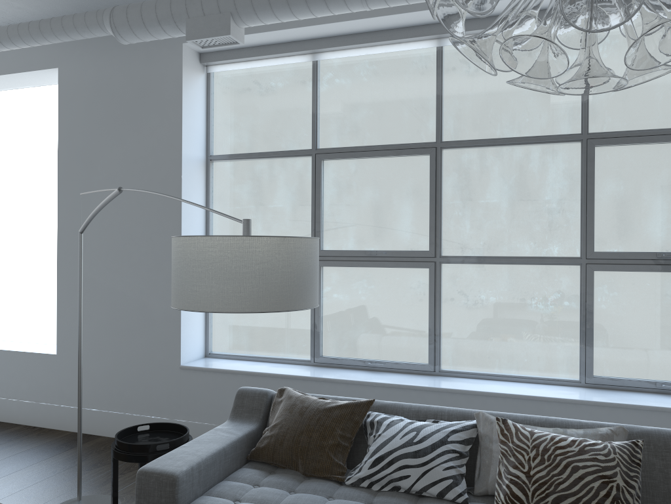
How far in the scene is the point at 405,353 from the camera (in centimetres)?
1877

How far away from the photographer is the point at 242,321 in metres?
15.6

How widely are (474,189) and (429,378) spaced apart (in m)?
16.8

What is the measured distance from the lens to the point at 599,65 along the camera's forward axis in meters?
0.85

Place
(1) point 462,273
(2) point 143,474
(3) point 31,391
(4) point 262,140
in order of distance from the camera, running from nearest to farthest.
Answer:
(2) point 143,474 → (3) point 31,391 → (4) point 262,140 → (1) point 462,273

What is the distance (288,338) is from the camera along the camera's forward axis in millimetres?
16453

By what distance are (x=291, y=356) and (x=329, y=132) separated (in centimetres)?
707

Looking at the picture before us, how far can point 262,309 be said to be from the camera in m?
1.53

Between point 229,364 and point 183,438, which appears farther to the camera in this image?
point 229,364

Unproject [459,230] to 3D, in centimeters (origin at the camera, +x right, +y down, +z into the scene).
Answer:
(422, -72, 1976)

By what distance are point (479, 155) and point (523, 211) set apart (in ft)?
8.64

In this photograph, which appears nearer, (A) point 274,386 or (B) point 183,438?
(B) point 183,438

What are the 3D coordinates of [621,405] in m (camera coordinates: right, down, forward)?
(1.59, 0.85, 3.23)

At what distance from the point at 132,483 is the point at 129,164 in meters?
2.26

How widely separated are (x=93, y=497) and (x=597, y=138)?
365 centimetres

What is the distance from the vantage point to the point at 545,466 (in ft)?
7.33

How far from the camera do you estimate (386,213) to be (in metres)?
18.9

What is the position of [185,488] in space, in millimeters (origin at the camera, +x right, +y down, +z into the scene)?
(-610, 963, 2369)

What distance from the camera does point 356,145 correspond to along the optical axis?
1878 cm

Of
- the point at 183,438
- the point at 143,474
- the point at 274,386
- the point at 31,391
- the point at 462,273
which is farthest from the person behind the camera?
the point at 462,273

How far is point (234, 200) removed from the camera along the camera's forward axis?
15994 millimetres

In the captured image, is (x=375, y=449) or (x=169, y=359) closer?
(x=375, y=449)

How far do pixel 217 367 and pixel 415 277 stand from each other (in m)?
14.8
